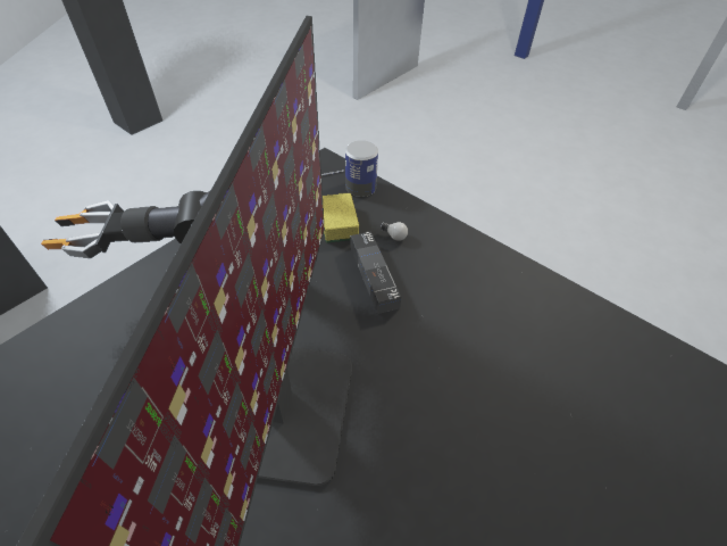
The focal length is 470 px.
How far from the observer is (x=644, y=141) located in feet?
7.968

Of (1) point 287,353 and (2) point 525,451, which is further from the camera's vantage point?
(2) point 525,451

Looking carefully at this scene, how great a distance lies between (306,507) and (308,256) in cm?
36.0

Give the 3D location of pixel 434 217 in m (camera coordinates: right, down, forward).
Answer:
(0.160, -0.124, 1.059)

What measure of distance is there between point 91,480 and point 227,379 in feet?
0.605

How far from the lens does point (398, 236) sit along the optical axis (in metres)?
0.983

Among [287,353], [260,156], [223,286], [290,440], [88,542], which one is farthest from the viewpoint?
[290,440]

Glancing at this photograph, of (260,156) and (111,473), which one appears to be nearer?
(111,473)

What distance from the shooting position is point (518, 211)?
6.725ft

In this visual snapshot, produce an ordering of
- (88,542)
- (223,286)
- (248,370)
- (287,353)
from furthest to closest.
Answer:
(287,353), (248,370), (223,286), (88,542)

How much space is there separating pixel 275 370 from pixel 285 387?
0.429 ft

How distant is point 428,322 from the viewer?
868mm

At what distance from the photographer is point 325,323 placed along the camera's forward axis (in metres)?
0.862

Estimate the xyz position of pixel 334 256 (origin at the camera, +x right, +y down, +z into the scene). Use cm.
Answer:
(-6.0, -3.4, 97.4)

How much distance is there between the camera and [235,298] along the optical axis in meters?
0.412

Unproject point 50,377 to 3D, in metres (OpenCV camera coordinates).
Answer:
(-0.521, 0.173, 0.780)

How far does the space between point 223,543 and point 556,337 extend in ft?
2.115

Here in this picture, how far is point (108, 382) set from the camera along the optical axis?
247 mm

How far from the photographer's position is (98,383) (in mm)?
774

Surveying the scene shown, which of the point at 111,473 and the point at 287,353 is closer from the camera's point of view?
the point at 111,473

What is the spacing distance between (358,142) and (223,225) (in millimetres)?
743

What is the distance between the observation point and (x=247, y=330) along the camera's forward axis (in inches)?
17.92

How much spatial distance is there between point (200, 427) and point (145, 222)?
45.6cm
